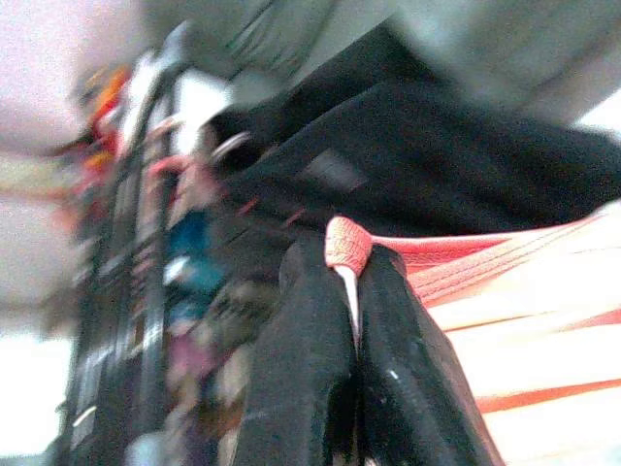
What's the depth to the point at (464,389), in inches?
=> 2in
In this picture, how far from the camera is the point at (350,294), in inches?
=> 3in
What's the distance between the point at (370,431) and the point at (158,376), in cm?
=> 36cm
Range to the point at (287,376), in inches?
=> 2in
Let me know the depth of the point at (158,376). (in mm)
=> 370mm
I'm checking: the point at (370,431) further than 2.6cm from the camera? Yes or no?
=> yes
